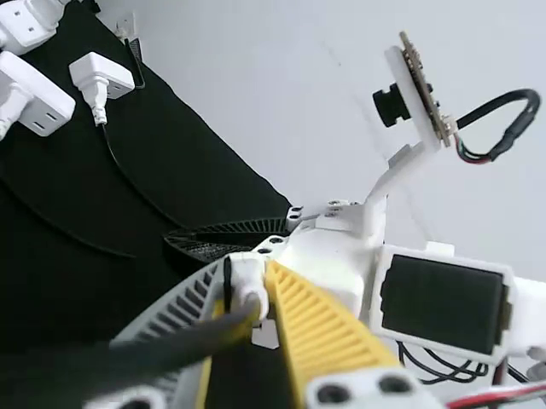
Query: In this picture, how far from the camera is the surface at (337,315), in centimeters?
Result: 10.5 cm
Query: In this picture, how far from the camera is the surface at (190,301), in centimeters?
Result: 11.2 cm
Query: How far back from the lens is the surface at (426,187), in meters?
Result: 0.656 m
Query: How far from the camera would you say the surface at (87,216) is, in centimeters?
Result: 28.9 cm
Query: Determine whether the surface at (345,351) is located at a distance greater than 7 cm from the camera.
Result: yes
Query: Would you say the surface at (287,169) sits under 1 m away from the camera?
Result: yes
